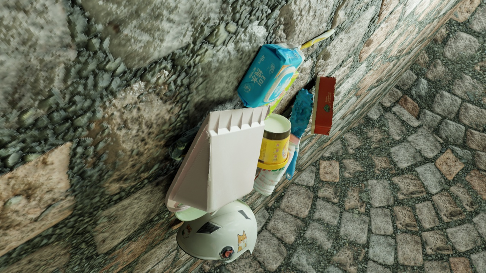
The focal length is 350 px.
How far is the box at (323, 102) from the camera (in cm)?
105.3
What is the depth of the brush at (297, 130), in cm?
109.4
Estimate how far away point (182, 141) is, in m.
0.647
